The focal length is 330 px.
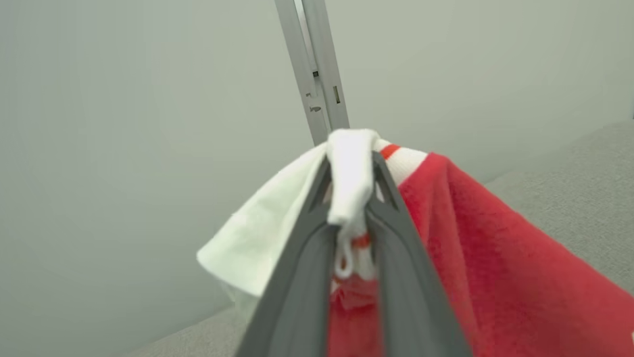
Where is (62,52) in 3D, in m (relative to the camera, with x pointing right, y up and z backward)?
(-0.357, 0.177, -0.462)

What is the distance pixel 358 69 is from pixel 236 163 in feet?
0.93

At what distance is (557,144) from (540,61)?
0.26 m

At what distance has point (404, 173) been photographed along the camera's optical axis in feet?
0.38

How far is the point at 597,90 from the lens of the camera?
816 mm

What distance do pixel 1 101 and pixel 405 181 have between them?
1.966 ft

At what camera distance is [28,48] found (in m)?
0.45

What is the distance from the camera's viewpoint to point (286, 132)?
60.9 centimetres

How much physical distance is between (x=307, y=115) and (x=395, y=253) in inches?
21.78

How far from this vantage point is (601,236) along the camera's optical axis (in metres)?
0.33

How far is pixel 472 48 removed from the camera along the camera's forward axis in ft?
2.12

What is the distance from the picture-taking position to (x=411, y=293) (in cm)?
6.4

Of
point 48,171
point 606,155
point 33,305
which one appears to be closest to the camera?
point 606,155

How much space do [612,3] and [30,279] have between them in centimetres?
136.9

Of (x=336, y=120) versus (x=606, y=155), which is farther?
(x=336, y=120)

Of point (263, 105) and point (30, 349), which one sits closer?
point (263, 105)

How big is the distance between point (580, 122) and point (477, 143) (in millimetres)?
368

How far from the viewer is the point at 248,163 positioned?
2.014ft

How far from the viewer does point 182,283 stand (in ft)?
2.23

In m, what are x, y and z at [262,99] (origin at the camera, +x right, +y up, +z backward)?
(-0.094, 0.138, -0.571)

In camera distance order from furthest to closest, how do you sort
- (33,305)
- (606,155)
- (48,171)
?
(33,305) → (48,171) → (606,155)

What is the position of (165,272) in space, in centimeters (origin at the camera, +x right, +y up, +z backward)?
(-28.3, -17.6, -65.8)

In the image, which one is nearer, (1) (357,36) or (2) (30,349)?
(1) (357,36)
